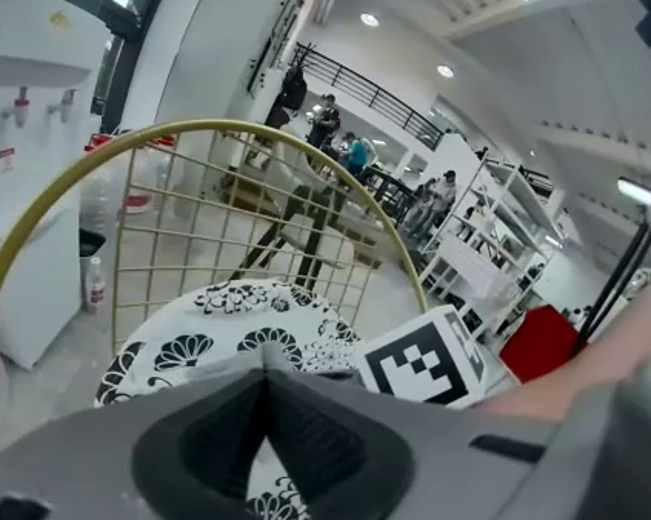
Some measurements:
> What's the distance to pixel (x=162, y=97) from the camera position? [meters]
0.976
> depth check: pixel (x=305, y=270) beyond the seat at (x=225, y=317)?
yes
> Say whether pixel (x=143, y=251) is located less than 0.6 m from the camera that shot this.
no
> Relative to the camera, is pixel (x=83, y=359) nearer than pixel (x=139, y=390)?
no
